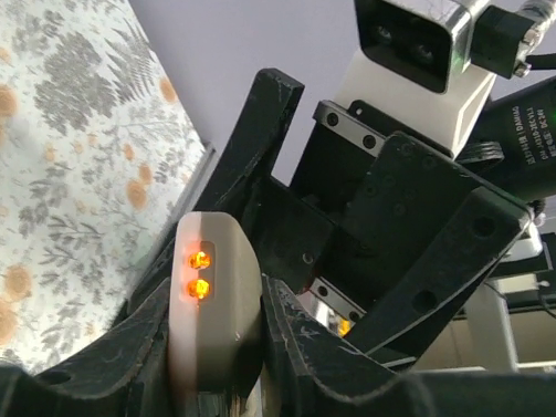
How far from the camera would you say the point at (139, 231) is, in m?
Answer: 0.584 metres
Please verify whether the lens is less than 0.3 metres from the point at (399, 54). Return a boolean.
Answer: true
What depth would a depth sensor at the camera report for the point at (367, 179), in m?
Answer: 0.206 metres
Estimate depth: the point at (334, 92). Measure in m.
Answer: 0.755 metres
